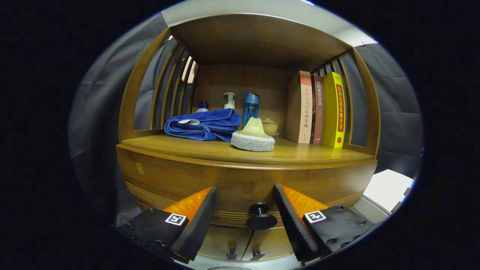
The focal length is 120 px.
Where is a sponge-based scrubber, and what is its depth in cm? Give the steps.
Location: (250, 139)
Opposite edges: (237, 131), (273, 138)
Size in the image = √((273 − 237)² + (138 − 131)²) = 37 px
Actual size ≈ 6.5 cm
Distance from the camera = focal length × actual size ÷ size in the image = 120 × 6.5 ÷ 37 = 21.1 cm
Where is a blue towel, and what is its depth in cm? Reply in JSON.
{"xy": [220, 121], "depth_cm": 28.4}
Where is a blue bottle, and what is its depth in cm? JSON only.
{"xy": [250, 113], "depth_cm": 46.2}
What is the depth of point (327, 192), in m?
0.160
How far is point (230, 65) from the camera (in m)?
0.488
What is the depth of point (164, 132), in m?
0.320
